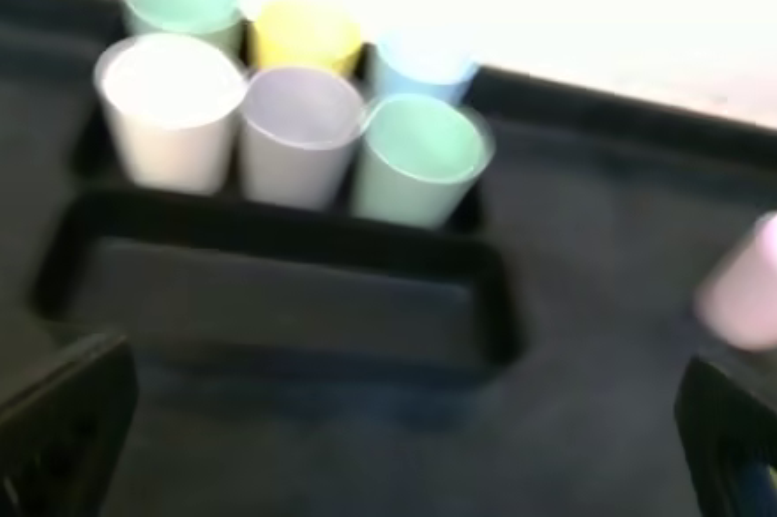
I'd like to know the width of the white cup seen at (170, 83).
(a) 6.9 centimeters
(b) 3.5 centimeters
-> (a) 6.9 centimeters
I'd like to know the width of the tray seen at (272, 290).
(a) 9.6 centimeters
(b) 14.3 centimeters
-> (a) 9.6 centimeters
hey which is further back, the yellow cup seen at (308, 34) or the white cup seen at (170, 83)
(a) the white cup
(b) the yellow cup
-> (b) the yellow cup
